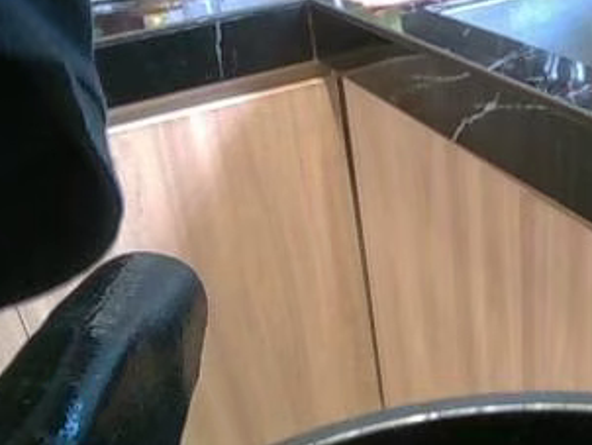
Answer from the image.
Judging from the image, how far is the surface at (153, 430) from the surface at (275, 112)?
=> 99.3 cm
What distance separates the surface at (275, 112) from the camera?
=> 106.1 cm
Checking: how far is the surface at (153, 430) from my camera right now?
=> 8.2 cm
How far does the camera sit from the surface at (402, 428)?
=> 25.3 cm
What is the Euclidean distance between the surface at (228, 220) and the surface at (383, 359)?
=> 31.6 cm
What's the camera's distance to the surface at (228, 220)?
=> 107.6 cm
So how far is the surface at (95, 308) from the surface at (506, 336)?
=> 82.2 cm
